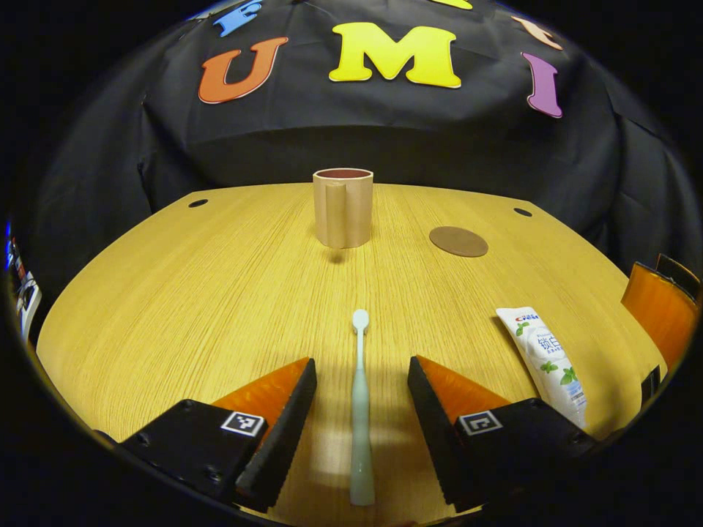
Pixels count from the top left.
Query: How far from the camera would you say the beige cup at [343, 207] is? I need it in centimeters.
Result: It's roughly 23.2 cm from the lens.
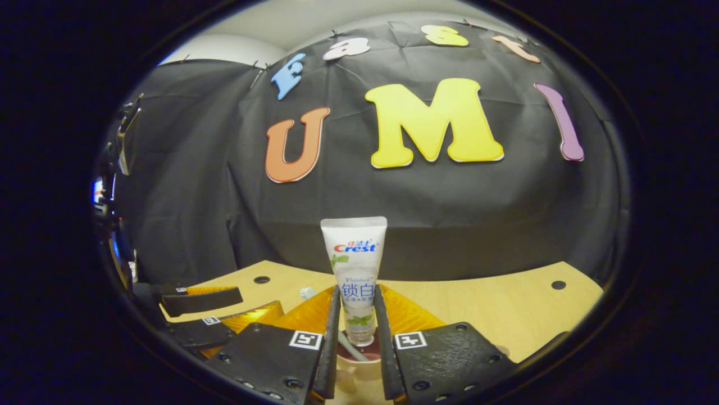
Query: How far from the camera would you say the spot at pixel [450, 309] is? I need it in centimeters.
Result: It's roughly 28.4 cm from the lens.
